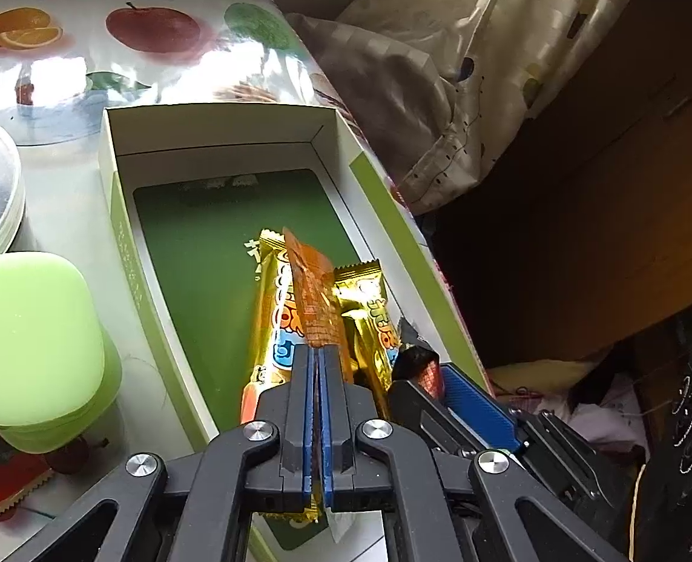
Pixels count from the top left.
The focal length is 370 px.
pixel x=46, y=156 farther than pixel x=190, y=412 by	3 centimeters
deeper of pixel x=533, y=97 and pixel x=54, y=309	pixel x=533, y=97
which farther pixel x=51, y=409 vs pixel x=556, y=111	pixel x=556, y=111
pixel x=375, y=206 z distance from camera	22 centimeters
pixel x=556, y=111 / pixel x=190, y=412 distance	83 centimeters
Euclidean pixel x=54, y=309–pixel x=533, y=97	65 centimeters
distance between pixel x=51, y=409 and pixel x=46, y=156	15 centimeters
